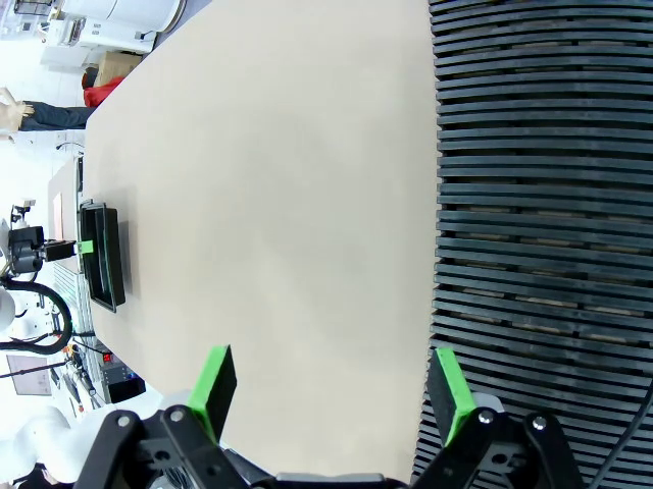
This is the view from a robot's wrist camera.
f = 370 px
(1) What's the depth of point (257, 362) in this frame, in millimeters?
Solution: 368 millimeters
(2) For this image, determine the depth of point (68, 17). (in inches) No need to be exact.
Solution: 69 inches
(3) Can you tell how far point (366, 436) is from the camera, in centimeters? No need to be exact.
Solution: 28 centimeters
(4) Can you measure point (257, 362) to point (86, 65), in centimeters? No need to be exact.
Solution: 356 centimeters
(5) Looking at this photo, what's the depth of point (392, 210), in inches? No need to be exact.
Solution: 10 inches
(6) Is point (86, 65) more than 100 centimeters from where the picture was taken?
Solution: yes
